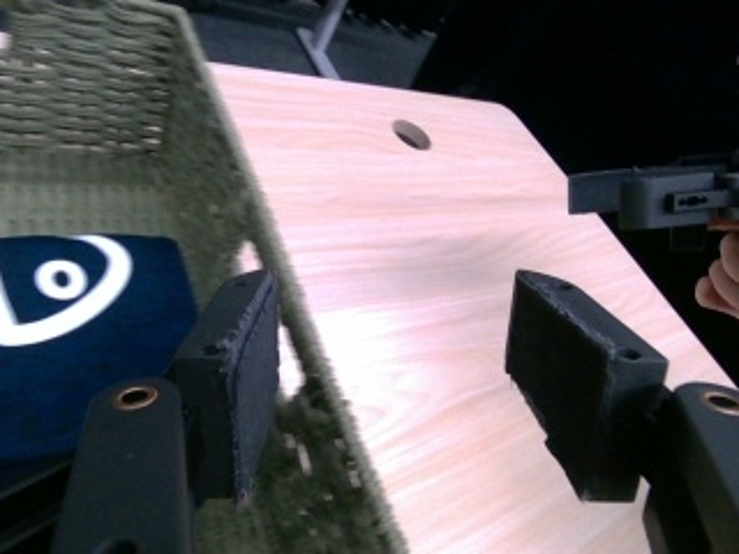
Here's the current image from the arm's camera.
Operator: In this picture, how far from the camera is the point at (160,40)?
Robot: Approx. 29.2 cm
Operator: I need the actual distance from the point at (169,158) to the folded dark cloth located at (1,347), not the on-screen one.
Robot: Approx. 16.8 cm
Operator: Who's closer to the camera, the folded dark cloth located at (1,347) or the point at (17,199)?
Robot: The folded dark cloth located at (1,347)
Operator: Of the point at (35,215) and the point at (153,347), which lies nearer to the camera?
Robot: The point at (153,347)
Operator: the depth at the point at (169,158)?
Robot: Approx. 32.7 cm
Operator: i need the depth for the point at (391,478)
Robot: Approx. 30.6 cm
